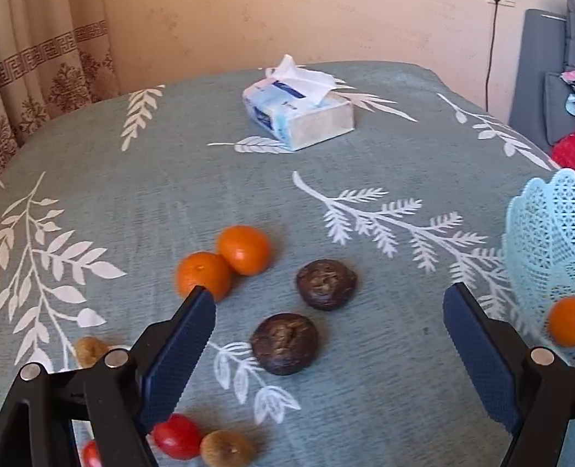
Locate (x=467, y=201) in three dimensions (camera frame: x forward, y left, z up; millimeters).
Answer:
(292, -172, 28)

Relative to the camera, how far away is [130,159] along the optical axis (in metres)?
0.395

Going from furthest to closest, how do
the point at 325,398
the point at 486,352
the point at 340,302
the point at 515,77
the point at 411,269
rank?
the point at 515,77 > the point at 411,269 > the point at 340,302 > the point at 325,398 > the point at 486,352

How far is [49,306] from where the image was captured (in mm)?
240

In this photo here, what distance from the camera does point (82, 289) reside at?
9.97 inches

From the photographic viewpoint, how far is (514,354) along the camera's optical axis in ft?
0.224

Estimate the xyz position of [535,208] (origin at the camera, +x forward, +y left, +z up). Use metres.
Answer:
(0.221, -0.201, 0.016)

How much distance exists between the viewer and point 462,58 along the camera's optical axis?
1126 millimetres

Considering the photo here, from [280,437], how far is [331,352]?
6.4cm

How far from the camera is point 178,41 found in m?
0.960

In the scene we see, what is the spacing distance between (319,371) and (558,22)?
169.2cm

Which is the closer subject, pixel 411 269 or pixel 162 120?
pixel 411 269

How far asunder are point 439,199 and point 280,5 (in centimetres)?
97.4

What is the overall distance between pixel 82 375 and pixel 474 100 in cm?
161.1

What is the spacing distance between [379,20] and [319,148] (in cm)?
95.4

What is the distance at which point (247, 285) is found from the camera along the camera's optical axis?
0.825ft

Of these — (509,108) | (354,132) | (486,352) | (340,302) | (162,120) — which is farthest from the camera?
(509,108)

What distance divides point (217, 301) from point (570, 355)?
0.248m

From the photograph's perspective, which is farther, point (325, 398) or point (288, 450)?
point (325, 398)

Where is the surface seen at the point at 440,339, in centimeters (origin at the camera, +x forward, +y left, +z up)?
(20.0, -9.8, -7.2)

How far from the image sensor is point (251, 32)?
98.3 centimetres

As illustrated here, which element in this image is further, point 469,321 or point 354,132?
point 354,132

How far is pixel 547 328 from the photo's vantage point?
0.178m
